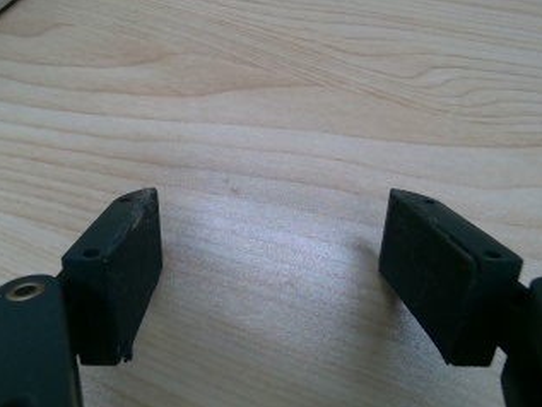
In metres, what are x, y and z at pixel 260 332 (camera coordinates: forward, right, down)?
(0.097, -0.003, 0.034)

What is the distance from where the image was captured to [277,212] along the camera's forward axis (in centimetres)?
11.4

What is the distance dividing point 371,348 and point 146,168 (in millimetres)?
85

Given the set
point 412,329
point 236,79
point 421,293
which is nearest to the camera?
point 421,293

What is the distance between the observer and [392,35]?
157 millimetres

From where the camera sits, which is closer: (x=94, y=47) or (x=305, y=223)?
(x=305, y=223)

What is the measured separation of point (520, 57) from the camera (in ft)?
0.51

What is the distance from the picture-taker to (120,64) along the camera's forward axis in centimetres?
14.0

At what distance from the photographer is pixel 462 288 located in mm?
68

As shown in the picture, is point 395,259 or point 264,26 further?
point 264,26

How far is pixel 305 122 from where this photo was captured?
132 millimetres

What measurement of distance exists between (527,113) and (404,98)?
1.73 inches

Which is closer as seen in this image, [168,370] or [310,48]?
[168,370]

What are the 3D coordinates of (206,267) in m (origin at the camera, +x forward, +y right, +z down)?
(0.104, -0.019, 0.018)

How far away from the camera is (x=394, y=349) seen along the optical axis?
98mm

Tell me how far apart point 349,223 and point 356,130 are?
0.119 feet

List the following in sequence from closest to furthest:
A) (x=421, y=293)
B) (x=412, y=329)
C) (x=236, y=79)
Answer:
(x=421, y=293), (x=412, y=329), (x=236, y=79)

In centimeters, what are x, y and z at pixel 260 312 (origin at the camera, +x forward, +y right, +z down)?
(10.0, -0.3, 2.9)

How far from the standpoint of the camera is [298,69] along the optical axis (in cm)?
14.5

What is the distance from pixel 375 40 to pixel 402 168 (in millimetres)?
63

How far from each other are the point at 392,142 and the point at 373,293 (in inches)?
2.12

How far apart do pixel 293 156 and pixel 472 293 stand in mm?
71

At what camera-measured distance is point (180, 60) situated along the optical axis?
143 millimetres
